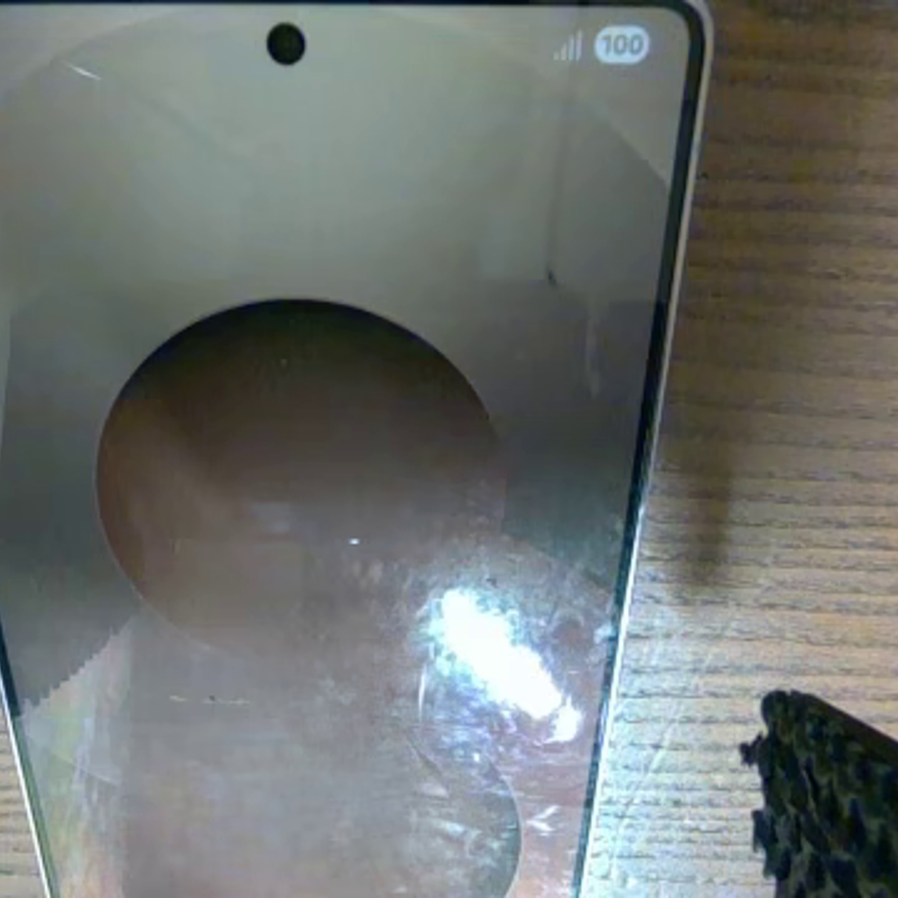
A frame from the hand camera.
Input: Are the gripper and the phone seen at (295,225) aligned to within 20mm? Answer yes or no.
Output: no
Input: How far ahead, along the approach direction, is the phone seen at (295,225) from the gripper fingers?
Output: 0.013m
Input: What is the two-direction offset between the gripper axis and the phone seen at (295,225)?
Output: 0.007m to the left / 0.057m up
